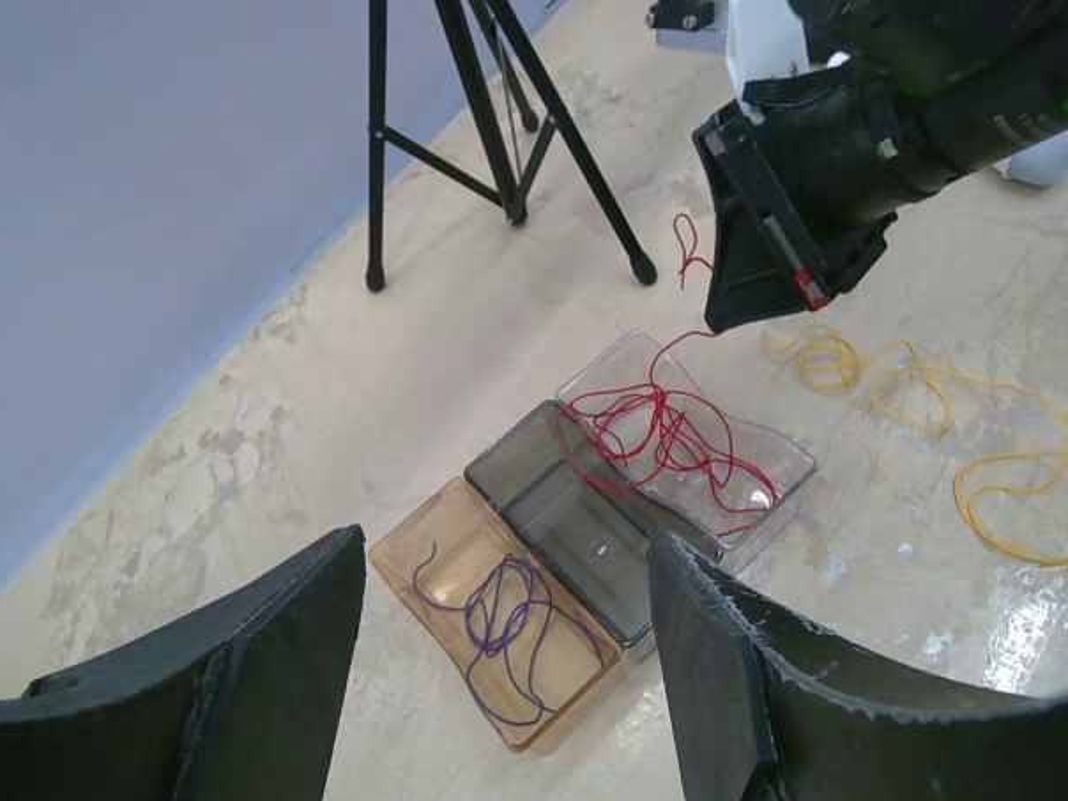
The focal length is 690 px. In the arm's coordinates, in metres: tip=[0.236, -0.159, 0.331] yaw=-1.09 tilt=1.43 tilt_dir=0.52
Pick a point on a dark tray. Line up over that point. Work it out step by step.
Dark tray: pixel (587, 531)
Going straight down, the gripper lands at: (653, 756)
Offset right in the image ≈ -0.033 m
Offset up in the image ≈ 0.147 m
Image right, in the arm's axes = (cos(yaw), sin(yaw)) = (cos(-1.09), sin(-1.09)) = (0.462, -0.887)
Image up, in the arm's axes = (-sin(yaw), cos(yaw)) = (0.887, 0.462)
Move = offset right * image right + offset up * image up = -0.033 * (0.462, -0.887) + 0.147 * (0.887, 0.462) = (0.115, 0.097) m
Target = tip + move = (0.236, -0.159) + (0.115, 0.097) = (0.351, -0.062) m
Length of the move = sqrt(0.115^2 + 0.097^2) = 0.150 m
Lined up before moving (within 0.02 m)? 0.150 >= 0.02, so no
